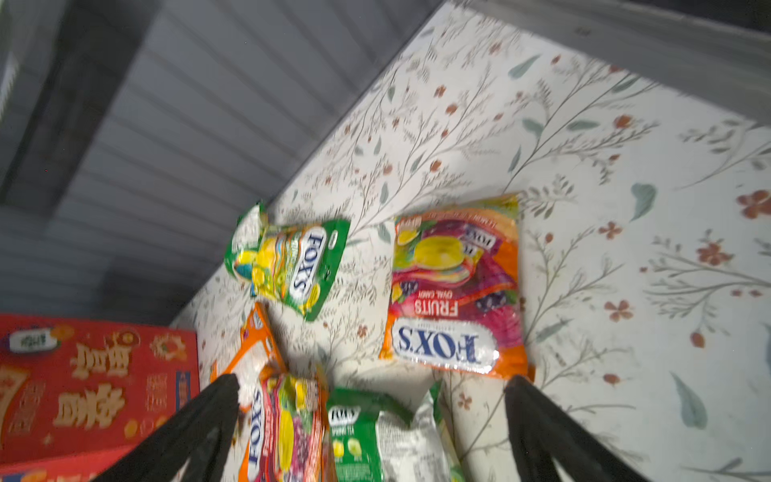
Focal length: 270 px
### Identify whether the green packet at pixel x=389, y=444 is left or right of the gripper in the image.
Right.

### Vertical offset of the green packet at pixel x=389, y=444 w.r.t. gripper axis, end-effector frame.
Down: 13.7 cm.

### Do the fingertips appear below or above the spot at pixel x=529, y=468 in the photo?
Above.

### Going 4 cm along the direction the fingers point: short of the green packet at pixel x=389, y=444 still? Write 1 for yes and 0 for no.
1

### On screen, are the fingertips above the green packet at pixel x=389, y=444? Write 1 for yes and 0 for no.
1.

